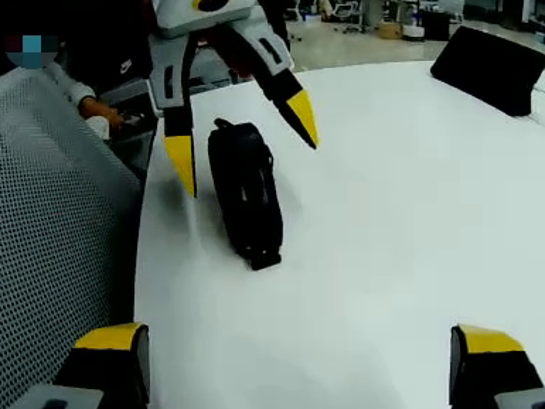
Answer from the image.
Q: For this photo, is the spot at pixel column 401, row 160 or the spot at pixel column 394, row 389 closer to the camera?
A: spot at pixel column 394, row 389
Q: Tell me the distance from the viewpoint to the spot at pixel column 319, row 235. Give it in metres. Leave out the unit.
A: 0.252
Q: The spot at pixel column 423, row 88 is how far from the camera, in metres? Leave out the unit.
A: 0.486
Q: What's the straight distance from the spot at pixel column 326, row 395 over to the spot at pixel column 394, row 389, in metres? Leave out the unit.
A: 0.042
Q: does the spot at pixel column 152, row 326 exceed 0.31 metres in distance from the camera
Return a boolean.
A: False
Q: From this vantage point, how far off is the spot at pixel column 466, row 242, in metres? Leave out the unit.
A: 0.222
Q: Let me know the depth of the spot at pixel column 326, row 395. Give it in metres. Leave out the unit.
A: 0.153
